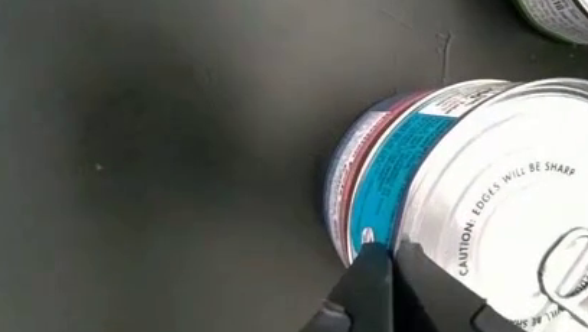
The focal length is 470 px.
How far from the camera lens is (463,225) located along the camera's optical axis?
10.3 cm

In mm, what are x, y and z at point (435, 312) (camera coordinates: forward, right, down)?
(69, 22, 22)

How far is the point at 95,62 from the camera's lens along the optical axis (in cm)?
14.9

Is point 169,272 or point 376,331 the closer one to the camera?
point 376,331

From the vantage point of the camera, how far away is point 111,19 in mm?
148

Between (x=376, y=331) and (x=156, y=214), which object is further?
(x=156, y=214)

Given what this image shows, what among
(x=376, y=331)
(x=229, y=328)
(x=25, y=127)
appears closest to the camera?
(x=376, y=331)

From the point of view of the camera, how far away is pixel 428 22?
164 mm

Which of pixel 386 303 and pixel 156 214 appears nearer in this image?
pixel 386 303

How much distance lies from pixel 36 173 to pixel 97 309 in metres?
0.048

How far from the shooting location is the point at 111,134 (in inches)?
6.04

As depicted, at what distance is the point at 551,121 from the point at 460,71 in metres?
0.069

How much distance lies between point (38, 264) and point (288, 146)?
0.087 m

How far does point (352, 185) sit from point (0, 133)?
105 mm

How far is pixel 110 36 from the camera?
0.489 feet

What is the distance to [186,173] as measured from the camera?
15.9cm

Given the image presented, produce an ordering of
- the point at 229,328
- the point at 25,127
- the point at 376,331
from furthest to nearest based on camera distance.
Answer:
the point at 229,328 > the point at 25,127 > the point at 376,331

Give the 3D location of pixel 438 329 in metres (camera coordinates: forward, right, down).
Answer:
(0.063, 0.020, 0.023)

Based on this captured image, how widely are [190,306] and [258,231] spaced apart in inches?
1.38

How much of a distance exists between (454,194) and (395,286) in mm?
30

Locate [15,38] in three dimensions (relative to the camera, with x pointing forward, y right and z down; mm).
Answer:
(145, -79, -36)

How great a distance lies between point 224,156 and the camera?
0.160m

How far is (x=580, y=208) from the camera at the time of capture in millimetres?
108
